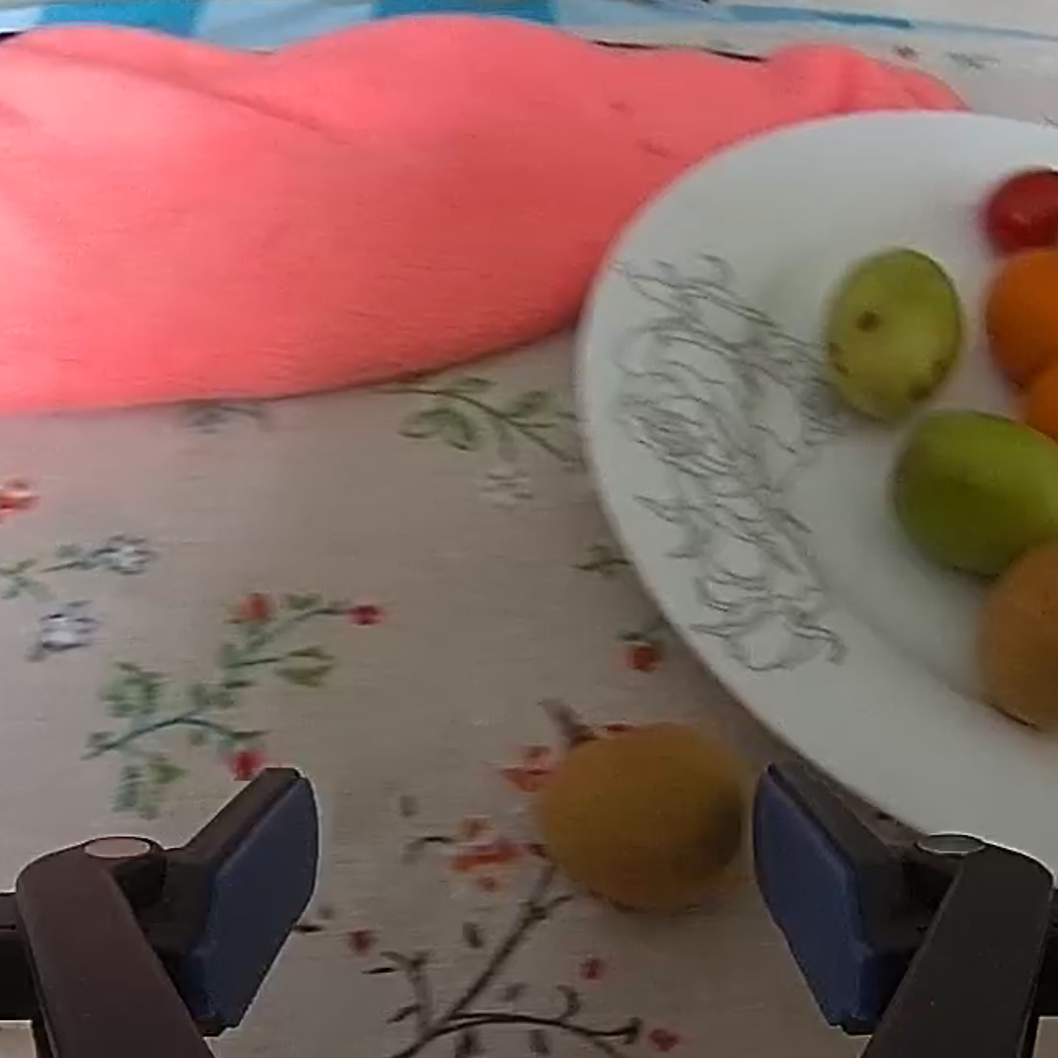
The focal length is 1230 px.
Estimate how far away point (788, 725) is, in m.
0.178
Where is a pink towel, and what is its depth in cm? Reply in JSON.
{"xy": [248, 235], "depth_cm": 23.9}
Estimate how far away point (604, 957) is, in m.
0.171
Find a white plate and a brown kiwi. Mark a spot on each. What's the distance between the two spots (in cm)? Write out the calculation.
White plate: pixel (707, 448), depth ~ 21.8 cm
Brown kiwi: pixel (645, 817), depth ~ 16.4 cm
Difference across the image ~ 5.5 cm
Depth difference = 21.8 - 16.4 = 5.4 cm
Distance = sqrt(difference across the image**2 + depth difference**2) = sqrt(5.5**2 + 5.4**2) = 7.7 cm
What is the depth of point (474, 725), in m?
0.196
